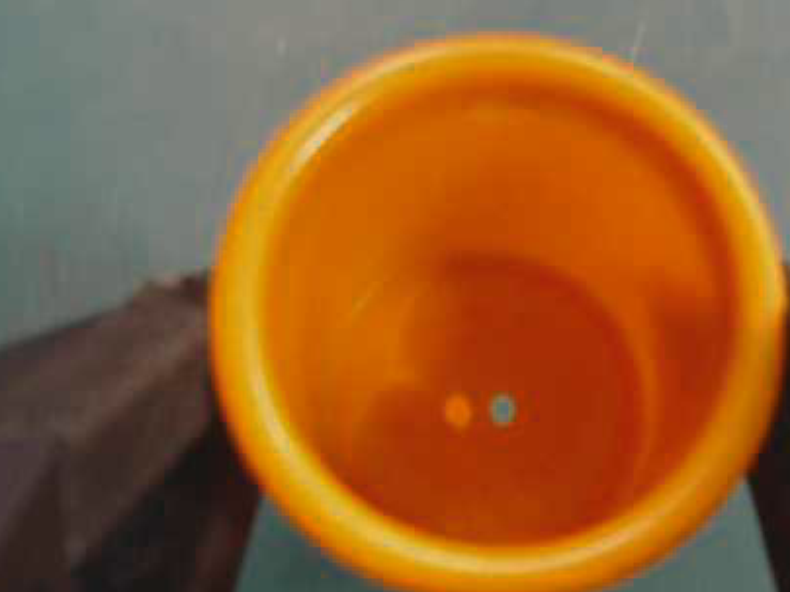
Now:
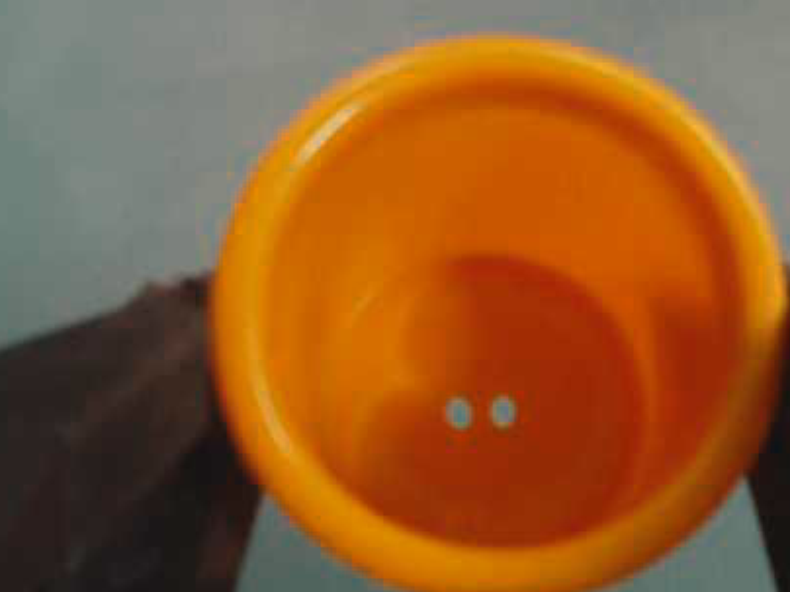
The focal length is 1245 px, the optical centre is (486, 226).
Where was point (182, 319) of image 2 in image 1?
on the gripper
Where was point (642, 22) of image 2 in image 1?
out of view
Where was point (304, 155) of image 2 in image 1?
moved
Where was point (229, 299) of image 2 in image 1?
moved
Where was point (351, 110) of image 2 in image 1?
moved
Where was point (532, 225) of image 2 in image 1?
moved
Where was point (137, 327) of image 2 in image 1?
on the gripper
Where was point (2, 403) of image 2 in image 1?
on the gripper
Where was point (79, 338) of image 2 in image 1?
on the gripper
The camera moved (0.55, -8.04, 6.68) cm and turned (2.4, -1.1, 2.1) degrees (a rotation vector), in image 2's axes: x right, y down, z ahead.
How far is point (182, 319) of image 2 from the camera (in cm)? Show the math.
In image 1: it moves with the camera, so can't triangulate
Depth by eye ~ 11.5 cm
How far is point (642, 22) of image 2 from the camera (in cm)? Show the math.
In image 1: out of view, so can't triangulate
Depth by eye ~ 32.6 cm
